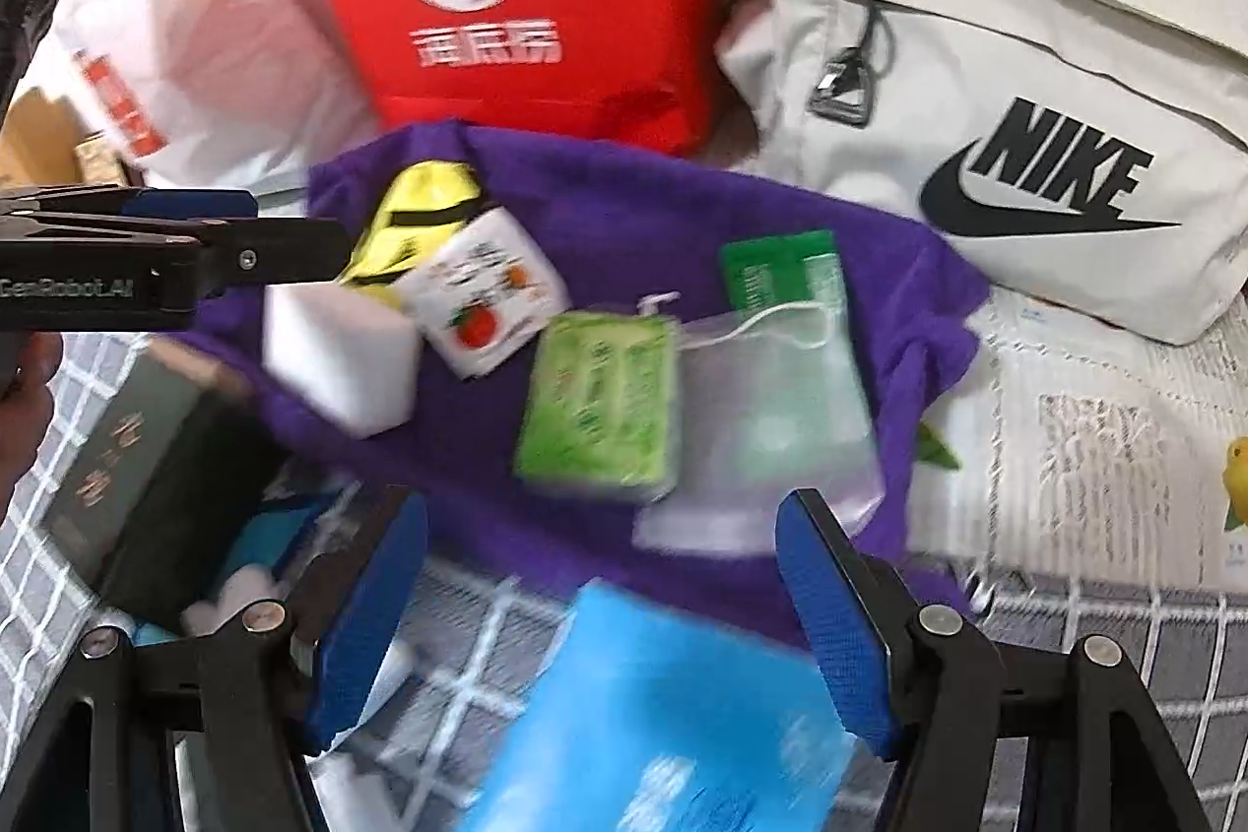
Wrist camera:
**Does reaching the green sachet near 597,435 with the camera take a longer move than reaching the blue pack?
[1] yes
[2] no**
1

**Treating the image as a 2D array with row 0 at the bottom, is the blue pack in a higher-numbered row than the green sachet near 597,435?
[1] no
[2] yes**
1

**Switching sharp focus from the blue pack to the green sachet near 597,435, should the focus distance move nearer or farther?
[1] nearer
[2] farther**
2

**Which of the blue pack or the green sachet near 597,435 would a wiper moving upward from the image's bottom border reach sooner?
[1] the green sachet
[2] the blue pack**
2

